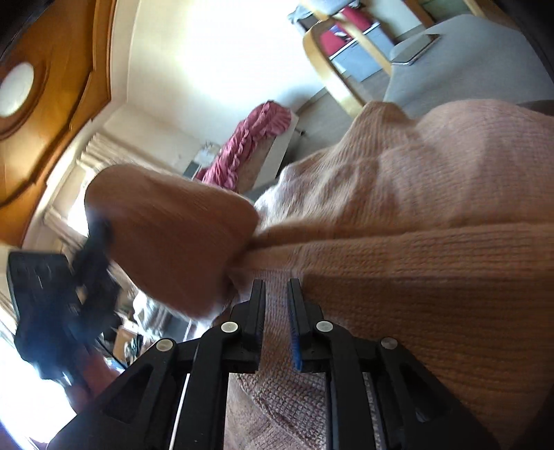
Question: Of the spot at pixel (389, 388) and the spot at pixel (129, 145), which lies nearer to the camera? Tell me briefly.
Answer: The spot at pixel (389, 388) is closer to the camera.

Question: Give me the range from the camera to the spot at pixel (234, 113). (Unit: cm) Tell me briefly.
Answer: Around 278 cm.

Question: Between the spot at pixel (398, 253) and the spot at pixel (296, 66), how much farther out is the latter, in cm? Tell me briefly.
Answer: Depth difference is 176 cm.

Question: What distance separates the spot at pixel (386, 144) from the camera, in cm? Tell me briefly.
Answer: Depth: 14 cm.

